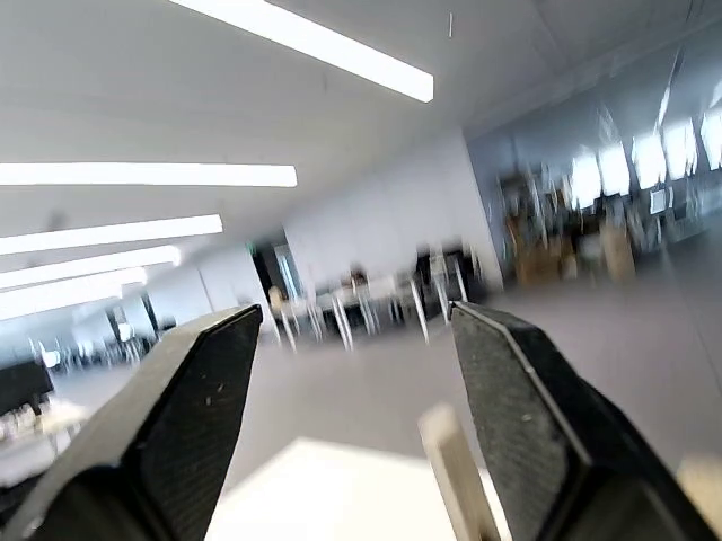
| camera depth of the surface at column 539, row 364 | 0.062 m |
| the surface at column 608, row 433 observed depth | 0.052 m |
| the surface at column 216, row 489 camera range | 0.071 m |
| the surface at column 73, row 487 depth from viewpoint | 0.047 m |
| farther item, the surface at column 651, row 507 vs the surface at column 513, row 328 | The surface at column 513, row 328 |
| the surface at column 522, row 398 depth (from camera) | 0.062 m |
